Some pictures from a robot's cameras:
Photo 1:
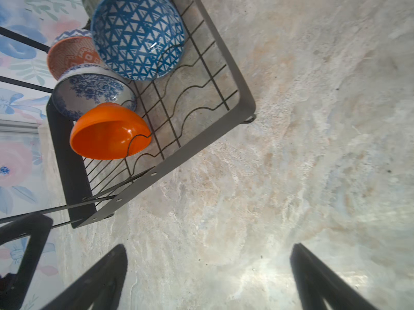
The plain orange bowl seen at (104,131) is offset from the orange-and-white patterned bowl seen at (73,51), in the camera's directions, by 35 millimetres right, 113 millimetres down and 21 millimetres forward.
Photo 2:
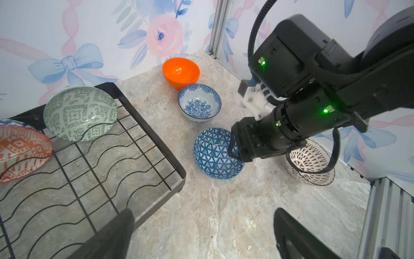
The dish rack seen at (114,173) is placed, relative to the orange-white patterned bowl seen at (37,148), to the right in this shot.
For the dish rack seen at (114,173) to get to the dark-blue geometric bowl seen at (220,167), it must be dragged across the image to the right.
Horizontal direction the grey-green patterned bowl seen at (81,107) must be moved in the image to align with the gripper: right.
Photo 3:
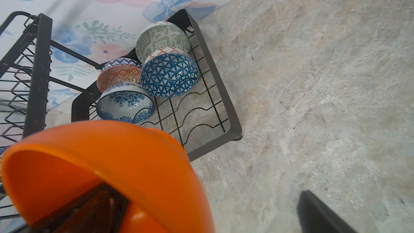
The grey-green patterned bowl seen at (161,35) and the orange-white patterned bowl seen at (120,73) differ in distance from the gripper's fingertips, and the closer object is the grey-green patterned bowl.
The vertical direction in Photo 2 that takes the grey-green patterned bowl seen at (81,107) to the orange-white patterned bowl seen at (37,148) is down.
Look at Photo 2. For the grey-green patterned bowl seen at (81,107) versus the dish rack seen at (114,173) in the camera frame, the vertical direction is up.
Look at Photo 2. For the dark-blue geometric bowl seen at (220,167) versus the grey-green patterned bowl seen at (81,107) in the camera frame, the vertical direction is down.
